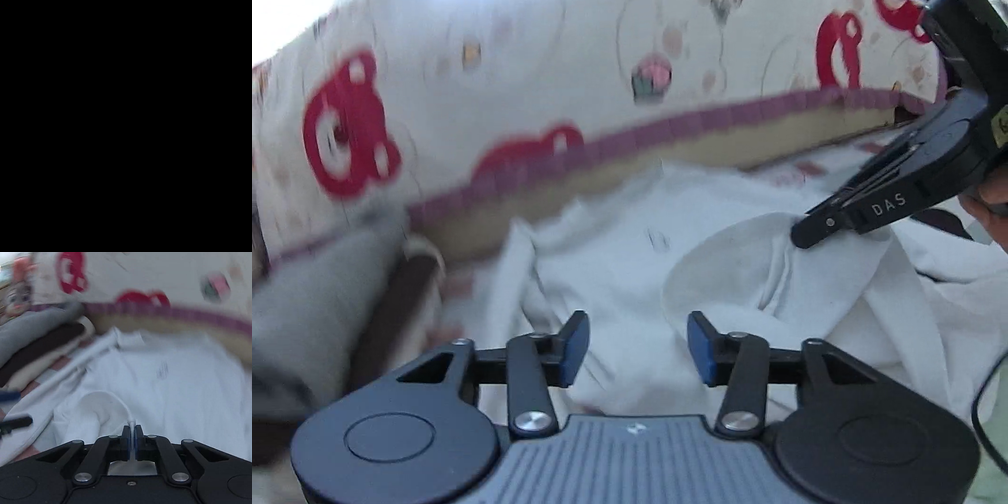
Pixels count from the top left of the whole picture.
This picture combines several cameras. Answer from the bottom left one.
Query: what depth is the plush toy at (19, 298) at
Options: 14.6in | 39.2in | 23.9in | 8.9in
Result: 23.9in
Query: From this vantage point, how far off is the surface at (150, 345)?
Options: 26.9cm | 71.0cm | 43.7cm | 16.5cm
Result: 43.7cm
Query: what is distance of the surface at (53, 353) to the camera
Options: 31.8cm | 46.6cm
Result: 46.6cm
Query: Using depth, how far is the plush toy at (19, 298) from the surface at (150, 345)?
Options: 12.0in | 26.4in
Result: 26.4in
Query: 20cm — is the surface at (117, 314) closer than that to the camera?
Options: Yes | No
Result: No
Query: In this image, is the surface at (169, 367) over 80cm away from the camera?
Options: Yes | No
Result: No
